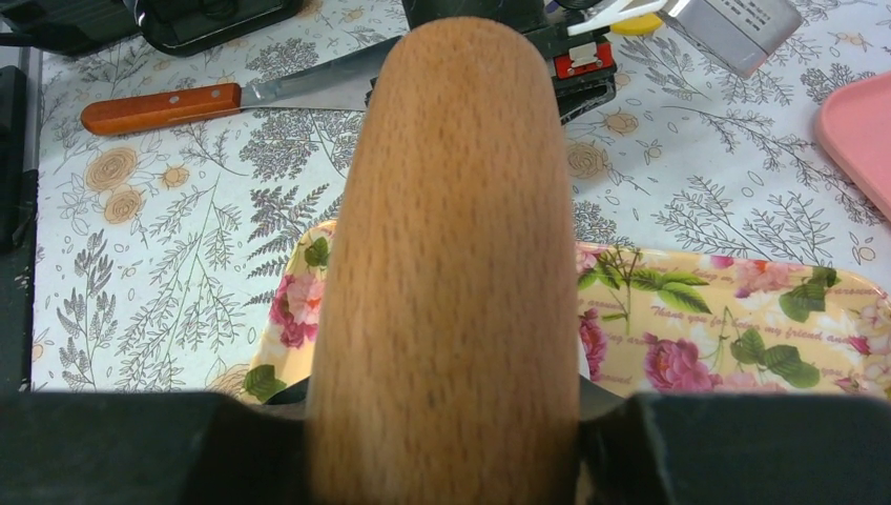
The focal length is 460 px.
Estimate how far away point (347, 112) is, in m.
0.323
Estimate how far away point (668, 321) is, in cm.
22.4
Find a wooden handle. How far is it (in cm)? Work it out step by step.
Location: (119, 116)
Edge pixels: (82, 121), (239, 99)
Apparent span = sqrt((239 - 82)^2 + (121 - 99)^2) = 159 px
Actual span: about 11.4 cm
Depth = focal length * actual span / apparent span = 460 * 11.4 / 159 = 33.0 cm
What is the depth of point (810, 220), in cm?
24.2
